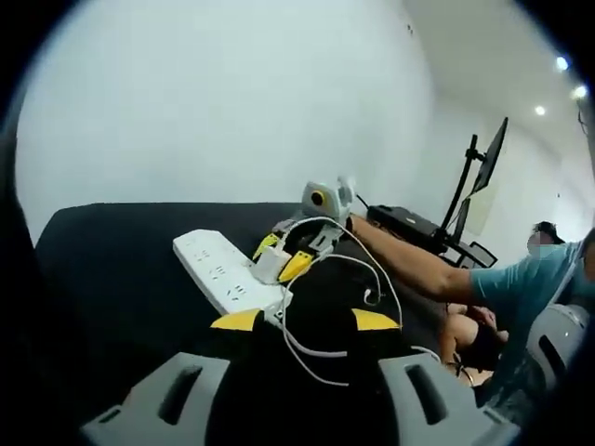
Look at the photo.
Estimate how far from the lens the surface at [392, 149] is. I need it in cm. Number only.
126.6
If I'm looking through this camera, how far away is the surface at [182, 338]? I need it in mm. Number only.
165
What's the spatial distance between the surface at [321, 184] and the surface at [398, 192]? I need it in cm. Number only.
177.2
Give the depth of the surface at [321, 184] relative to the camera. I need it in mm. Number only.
304
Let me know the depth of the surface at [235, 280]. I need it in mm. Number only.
250
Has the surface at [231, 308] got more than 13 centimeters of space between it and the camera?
Yes
